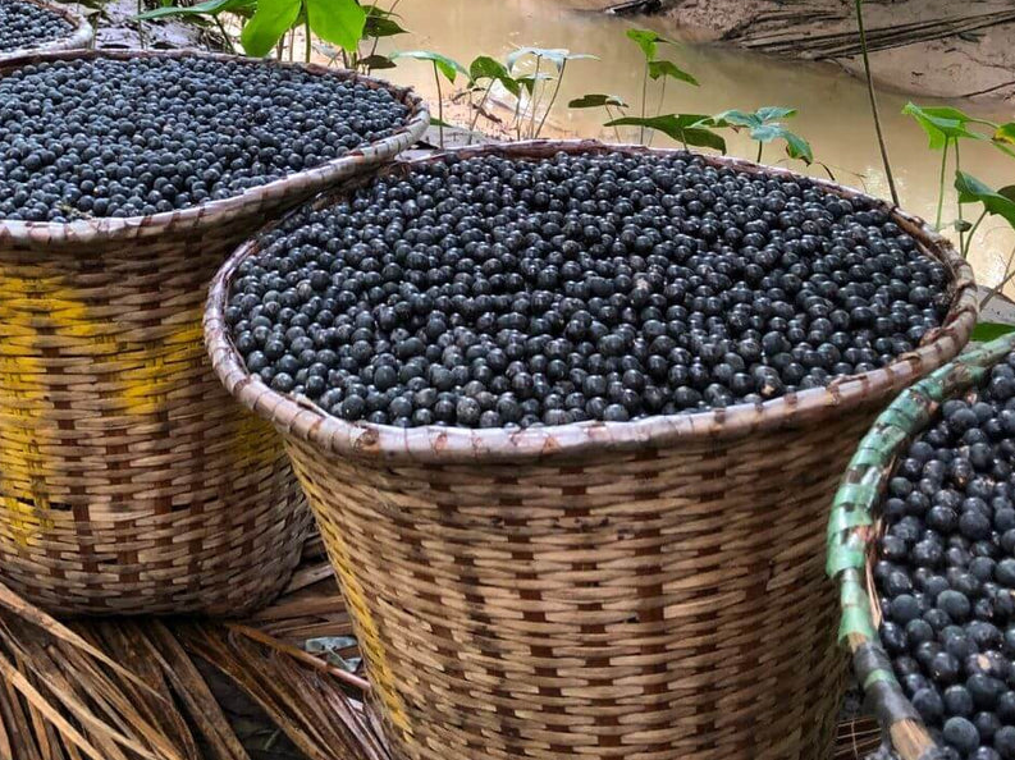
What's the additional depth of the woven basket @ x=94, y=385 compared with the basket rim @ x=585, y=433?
It's 9.9in farther away.

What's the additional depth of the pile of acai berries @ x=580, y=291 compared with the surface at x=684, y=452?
It's 4.5in farther away.

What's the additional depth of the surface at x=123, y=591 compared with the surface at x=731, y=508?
It's 11.6in farther away.

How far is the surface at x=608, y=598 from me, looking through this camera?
Maybe 27.7in.

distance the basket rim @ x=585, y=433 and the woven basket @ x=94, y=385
Around 14.1in.

